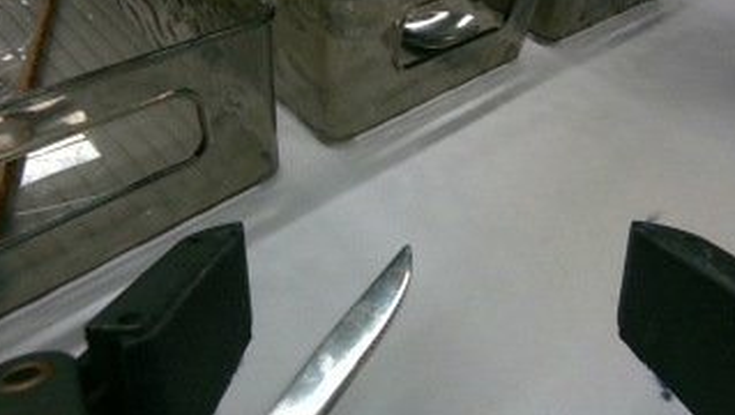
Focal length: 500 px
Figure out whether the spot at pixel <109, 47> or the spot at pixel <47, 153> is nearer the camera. the spot at pixel <47, 153>
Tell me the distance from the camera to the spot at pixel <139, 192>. approximately 17.8 cm
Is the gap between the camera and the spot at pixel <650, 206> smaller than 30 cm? yes
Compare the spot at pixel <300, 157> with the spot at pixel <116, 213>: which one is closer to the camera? the spot at pixel <116, 213>
